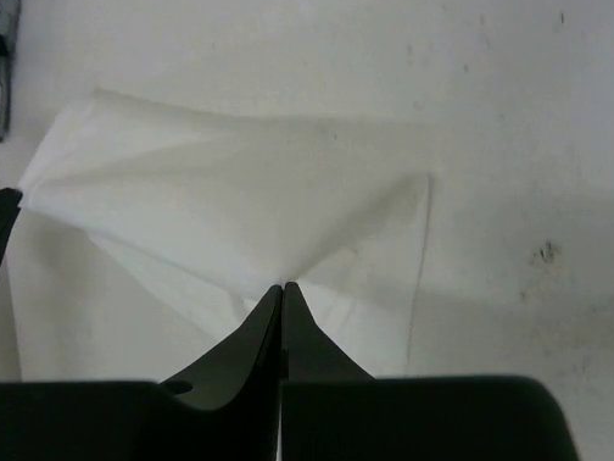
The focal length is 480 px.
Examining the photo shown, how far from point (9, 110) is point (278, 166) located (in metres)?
0.483

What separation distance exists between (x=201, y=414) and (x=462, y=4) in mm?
186

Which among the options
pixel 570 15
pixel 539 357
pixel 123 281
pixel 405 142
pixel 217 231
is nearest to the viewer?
pixel 570 15

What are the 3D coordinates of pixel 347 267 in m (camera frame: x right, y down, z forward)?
(0.020, 0.018, 0.236)

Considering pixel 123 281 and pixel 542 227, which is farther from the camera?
pixel 123 281

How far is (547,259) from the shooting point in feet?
0.563

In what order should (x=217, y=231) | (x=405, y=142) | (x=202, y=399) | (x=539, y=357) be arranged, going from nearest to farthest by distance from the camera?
(x=202, y=399) → (x=539, y=357) → (x=405, y=142) → (x=217, y=231)

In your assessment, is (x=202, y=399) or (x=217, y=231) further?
(x=217, y=231)

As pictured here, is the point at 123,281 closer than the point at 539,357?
No

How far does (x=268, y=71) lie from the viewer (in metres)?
0.259

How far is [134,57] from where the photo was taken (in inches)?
14.00

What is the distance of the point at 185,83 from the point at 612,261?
261 mm

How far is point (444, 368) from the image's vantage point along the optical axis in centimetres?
20.6

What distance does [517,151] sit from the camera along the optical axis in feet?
0.573

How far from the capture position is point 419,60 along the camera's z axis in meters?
0.197

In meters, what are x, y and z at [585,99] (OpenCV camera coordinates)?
(0.092, -0.043, 0.158)

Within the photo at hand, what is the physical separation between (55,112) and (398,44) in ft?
1.325

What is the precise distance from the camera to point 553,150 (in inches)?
6.53

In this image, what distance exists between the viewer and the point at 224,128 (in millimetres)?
291

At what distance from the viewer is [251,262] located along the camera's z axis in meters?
0.282

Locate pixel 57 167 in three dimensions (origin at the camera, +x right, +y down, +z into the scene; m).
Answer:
(-0.214, -0.054, 0.406)

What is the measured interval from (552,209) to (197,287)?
0.233m

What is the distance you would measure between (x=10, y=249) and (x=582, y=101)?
0.710 m
